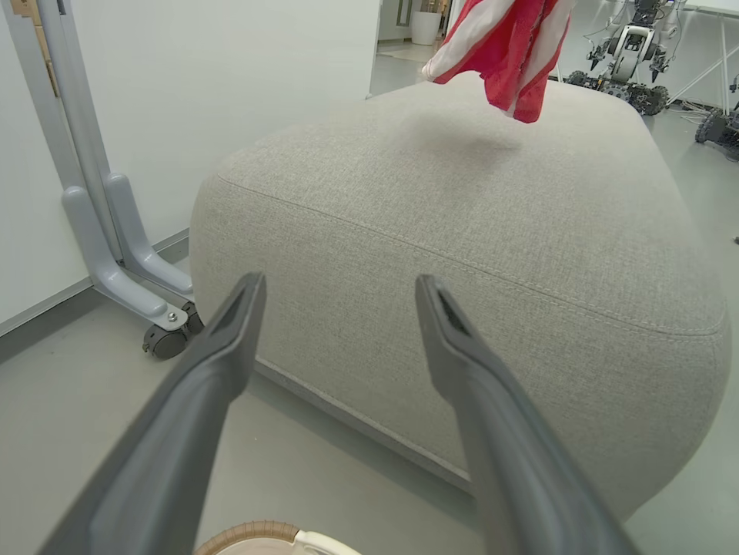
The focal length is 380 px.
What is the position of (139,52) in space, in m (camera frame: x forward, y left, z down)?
(0.529, 0.354, -0.350)

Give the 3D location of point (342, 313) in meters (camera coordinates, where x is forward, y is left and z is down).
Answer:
(0.356, 0.025, 0.033)

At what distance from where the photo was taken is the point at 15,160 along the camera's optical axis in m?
0.43

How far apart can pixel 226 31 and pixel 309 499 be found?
0.78m

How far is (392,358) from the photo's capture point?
354 millimetres

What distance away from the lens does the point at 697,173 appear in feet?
5.53

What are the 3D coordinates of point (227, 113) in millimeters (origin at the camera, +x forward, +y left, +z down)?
(733, 289, -336)

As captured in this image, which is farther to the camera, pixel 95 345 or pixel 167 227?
pixel 167 227

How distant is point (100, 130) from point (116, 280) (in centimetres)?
23.7

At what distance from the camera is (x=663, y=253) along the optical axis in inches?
12.93

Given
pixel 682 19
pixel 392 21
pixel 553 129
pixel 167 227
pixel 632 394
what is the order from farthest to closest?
pixel 392 21, pixel 682 19, pixel 167 227, pixel 553 129, pixel 632 394

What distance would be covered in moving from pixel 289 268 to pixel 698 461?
64.0cm

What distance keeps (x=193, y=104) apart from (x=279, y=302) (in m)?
0.49

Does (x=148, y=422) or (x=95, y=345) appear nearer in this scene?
(x=148, y=422)

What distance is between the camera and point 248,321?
84 millimetres

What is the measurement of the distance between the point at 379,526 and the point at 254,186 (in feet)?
1.35

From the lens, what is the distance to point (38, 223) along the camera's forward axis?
1.586 feet

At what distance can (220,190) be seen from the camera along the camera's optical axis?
39.9 centimetres

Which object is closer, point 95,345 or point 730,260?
point 95,345

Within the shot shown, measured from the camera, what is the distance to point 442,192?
0.36m

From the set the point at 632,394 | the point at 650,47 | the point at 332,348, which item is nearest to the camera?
the point at 632,394

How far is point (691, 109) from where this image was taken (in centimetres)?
279.2

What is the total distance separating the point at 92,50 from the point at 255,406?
0.56 meters
